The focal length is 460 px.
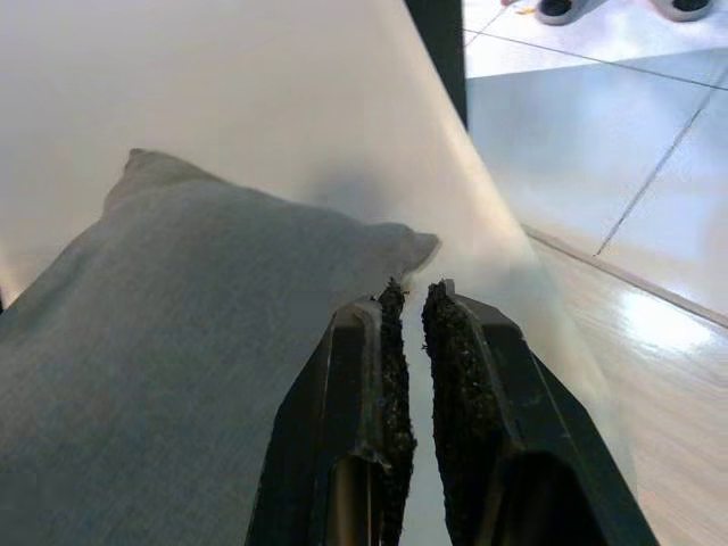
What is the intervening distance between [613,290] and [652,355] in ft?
0.37

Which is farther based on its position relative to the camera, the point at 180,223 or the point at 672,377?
the point at 672,377

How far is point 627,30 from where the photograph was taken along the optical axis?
1.05 m

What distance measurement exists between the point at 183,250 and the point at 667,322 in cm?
68.9

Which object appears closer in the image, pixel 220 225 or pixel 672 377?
pixel 220 225

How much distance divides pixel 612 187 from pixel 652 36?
44.7cm

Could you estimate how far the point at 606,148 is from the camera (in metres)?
0.87

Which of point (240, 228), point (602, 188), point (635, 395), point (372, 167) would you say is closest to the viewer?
point (240, 228)

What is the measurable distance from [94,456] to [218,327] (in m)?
0.07

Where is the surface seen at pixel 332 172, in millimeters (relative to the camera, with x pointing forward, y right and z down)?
(368, -26, -74)

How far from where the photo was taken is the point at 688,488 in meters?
0.55

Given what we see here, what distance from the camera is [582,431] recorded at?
0.207 feet

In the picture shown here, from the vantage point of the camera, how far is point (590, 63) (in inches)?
39.63

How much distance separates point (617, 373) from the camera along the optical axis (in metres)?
0.64

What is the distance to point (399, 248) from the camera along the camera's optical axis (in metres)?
0.30

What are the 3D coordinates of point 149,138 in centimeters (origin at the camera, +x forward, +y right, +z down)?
(34.5, -16.1, -9.5)

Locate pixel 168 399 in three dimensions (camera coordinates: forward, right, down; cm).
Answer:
(19.6, -8.4, 5.8)

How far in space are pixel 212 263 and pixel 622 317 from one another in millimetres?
650

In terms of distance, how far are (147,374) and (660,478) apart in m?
0.62

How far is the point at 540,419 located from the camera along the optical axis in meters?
0.06

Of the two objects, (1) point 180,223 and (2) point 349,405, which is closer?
(2) point 349,405

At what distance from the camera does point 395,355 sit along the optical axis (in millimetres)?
77

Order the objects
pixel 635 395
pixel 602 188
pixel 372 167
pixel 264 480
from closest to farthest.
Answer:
1. pixel 264 480
2. pixel 372 167
3. pixel 635 395
4. pixel 602 188
